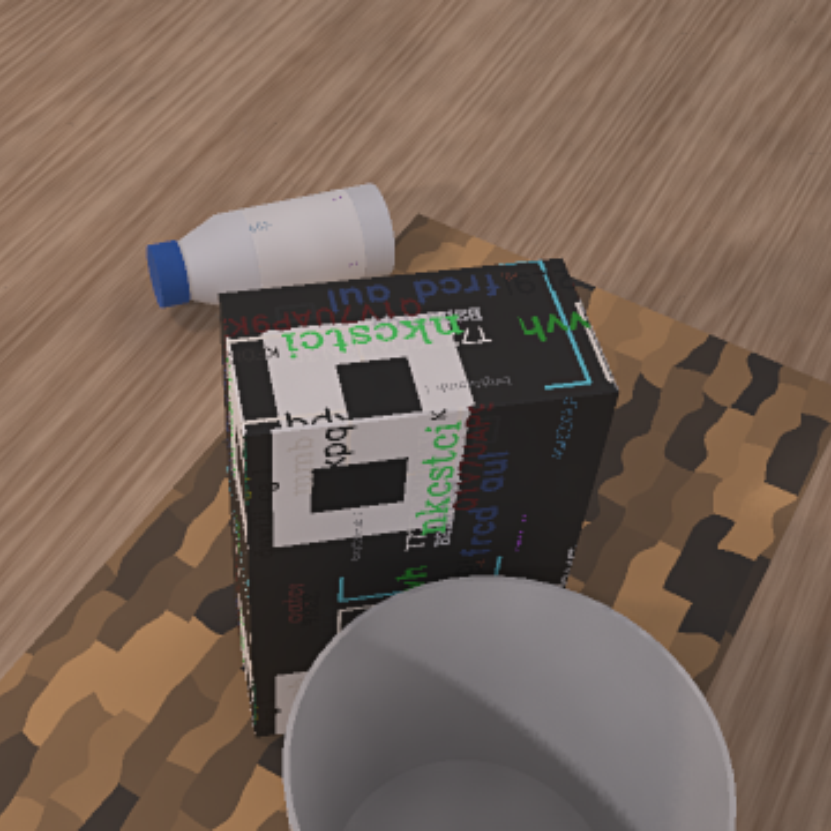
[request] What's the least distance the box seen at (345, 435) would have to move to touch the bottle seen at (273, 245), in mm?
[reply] 156 mm
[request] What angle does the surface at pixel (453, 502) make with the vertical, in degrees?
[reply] 0 deg
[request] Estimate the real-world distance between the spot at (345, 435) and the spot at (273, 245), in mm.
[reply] 258 mm
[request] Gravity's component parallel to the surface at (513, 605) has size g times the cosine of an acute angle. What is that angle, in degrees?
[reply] 5 deg
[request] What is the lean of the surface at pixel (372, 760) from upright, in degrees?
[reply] 10 deg
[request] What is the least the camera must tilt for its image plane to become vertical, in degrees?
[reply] 49 deg
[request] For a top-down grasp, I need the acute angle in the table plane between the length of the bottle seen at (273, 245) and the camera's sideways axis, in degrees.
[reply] 21 deg
